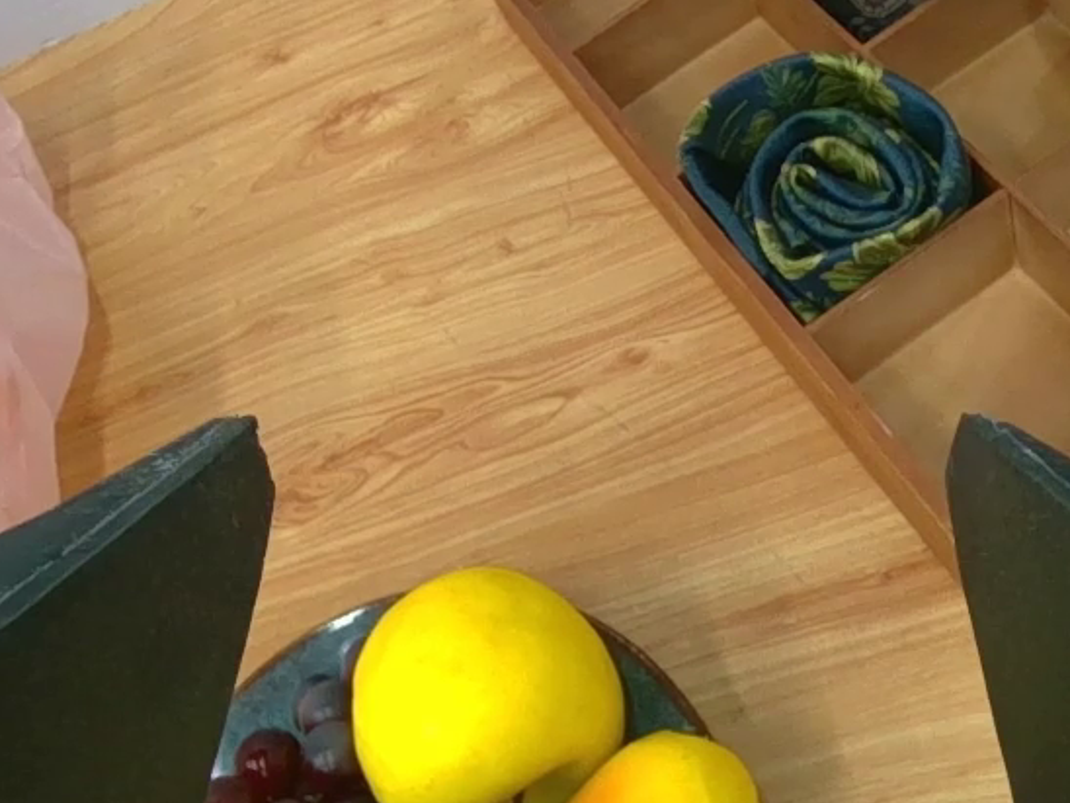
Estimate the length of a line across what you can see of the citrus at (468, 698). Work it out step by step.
Physical span ≈ 7.2 cm
Endpoints: (382, 615), (565, 793)
Span in the image = √((565 - 382)² + (793 - 615)²) = 255 px
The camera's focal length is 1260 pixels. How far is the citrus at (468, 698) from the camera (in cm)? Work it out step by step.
Depth = focal length × physical span / span in the image = 1260 × 7.2 / 255 = 35.6 cm
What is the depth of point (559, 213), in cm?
52.8
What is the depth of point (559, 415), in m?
0.478
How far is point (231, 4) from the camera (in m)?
0.672
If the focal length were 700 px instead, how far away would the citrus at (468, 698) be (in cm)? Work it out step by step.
Depth = focal length × physical span / span in the image = 700 × 7.2 / 255 = 19.8 cm
